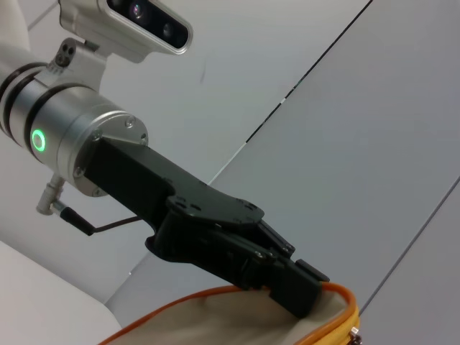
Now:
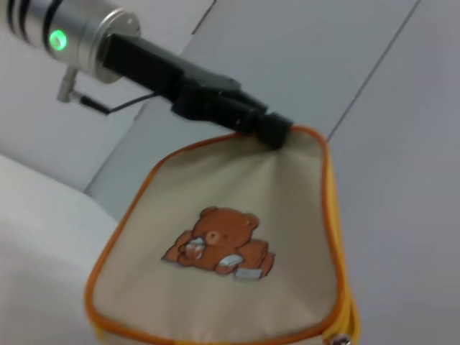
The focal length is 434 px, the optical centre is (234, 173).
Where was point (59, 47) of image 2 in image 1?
[40, 147]
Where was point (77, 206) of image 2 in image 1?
[87, 324]
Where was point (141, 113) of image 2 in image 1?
hidden
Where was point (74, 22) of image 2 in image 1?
[59, 121]
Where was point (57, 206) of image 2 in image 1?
[59, 324]
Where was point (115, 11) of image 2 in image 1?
[110, 113]
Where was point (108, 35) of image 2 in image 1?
[96, 139]
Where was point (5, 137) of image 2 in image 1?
[32, 236]
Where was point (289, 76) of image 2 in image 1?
[343, 202]
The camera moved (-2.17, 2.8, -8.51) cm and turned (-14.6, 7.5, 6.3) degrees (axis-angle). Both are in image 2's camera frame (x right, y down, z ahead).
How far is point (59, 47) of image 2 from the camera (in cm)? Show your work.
Match in image 1: (40, 147)
Lens distortion: small
Corrected for the turn = (40, 147) rotated by (14.6, -7.5, -6.3) degrees = (-52, 54)
Disparity in x = -52 − 59 = -111 px
Pixels from centre = -52 − 234 = -286 px
Depth = (focal length × move right − pixels from centre × move ahead) ÷ disparity = (434 × (-2.17) − (-286) × (-8.51)) ÷ (-111) = (-941.78 − 2433.86) ÷ (-111) = -3375.64 ÷ (-111) = 30.4 cm
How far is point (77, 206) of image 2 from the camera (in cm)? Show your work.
Match in image 1: (87, 324)
Lens distortion: small
Corrected for the turn = (87, 324) rotated by (14.6, -7.5, -6.3) degrees = (43, 230)
Disparity in x = 43 − 77 = -34 px
Pixels from centre = 43 − 234 = -191 px
Depth = (focal length × move right − pixels from centre × move ahead) ÷ disparity = (434 × (-2.17) − (-191) × (-8.51)) ÷ (-34) = (-941.78 − 1625.41) ÷ (-34) = -2567.19 ÷ (-34) = 75.5 cm
